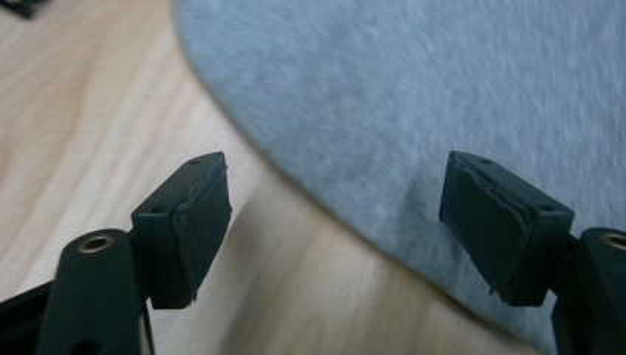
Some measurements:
[request] Could you estimate how far point (x=352, y=249) is from the camera?
[reply] Close to 105 millimetres.
[request] am i right that point (x=254, y=232) is further from camera than point (x=225, y=46)
[reply] Nope
[request] Which one is farther, camera-wise: point (x=259, y=216) or point (x=331, y=64)?
[reply] point (x=331, y=64)
[request] Guess how far point (x=256, y=287) is from the lens.
[reply] It's 100 millimetres away.
[request] From this vantage point, how far off is point (x=368, y=188)?
[reply] 111 millimetres, roughly.
